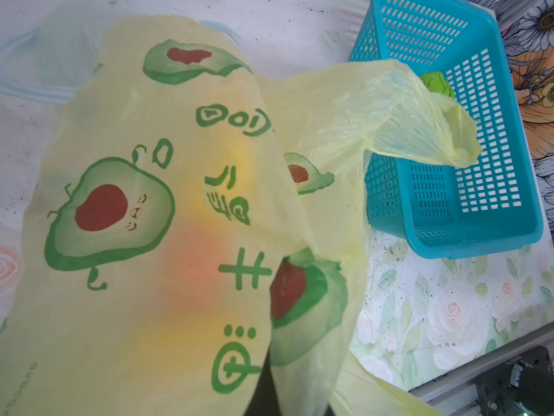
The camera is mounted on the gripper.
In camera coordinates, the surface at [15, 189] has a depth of 24.2 centimeters.
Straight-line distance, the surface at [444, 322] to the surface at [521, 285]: 22.6 centimeters.
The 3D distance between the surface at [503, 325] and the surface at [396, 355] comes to 25.4 centimeters.
